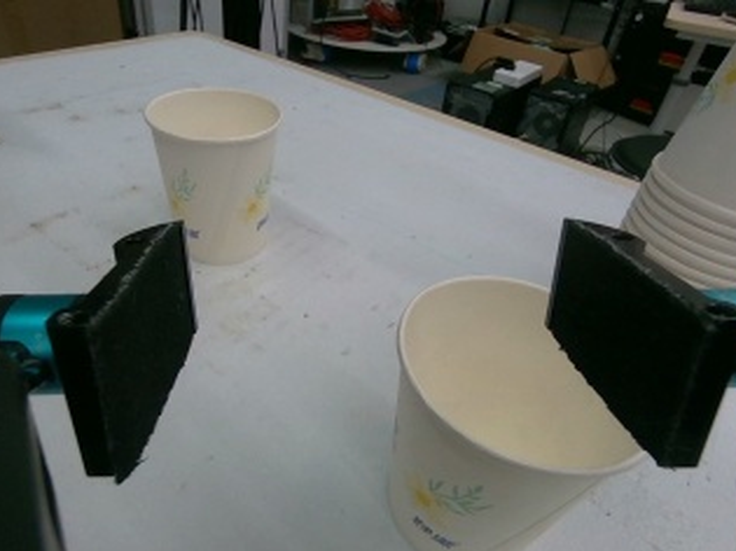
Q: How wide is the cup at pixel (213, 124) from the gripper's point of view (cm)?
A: 5.3
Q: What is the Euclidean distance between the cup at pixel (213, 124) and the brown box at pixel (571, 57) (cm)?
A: 251.0
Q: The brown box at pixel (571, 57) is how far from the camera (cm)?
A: 231.3
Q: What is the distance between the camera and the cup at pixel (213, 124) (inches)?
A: 11.6
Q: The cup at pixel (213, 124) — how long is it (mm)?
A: 99
